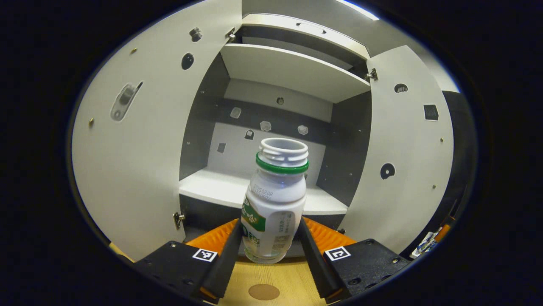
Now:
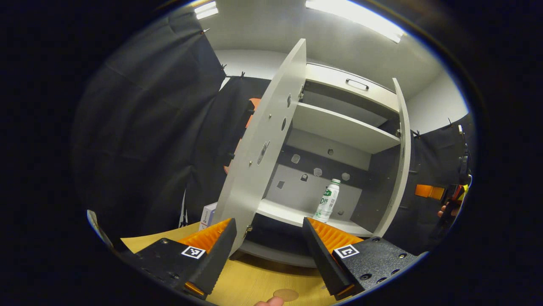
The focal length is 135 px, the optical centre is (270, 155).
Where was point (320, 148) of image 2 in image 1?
[267, 98]
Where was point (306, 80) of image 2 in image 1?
[243, 25]
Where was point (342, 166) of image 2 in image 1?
[296, 118]
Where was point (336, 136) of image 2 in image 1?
[285, 82]
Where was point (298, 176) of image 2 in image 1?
[241, 134]
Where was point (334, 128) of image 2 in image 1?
[281, 69]
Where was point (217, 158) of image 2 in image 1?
hidden
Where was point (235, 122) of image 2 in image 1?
hidden
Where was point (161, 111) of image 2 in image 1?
out of view
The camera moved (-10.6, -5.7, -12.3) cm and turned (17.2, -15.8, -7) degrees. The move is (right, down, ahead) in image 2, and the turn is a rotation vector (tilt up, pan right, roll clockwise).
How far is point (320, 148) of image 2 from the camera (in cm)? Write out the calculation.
In image 1: (267, 98)
Lens distortion: too large to triangulate
Depth by eye: about 68.9 cm
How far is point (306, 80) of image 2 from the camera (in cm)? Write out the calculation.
In image 1: (243, 25)
Lens distortion: too large to triangulate
Depth by eye: about 49.5 cm
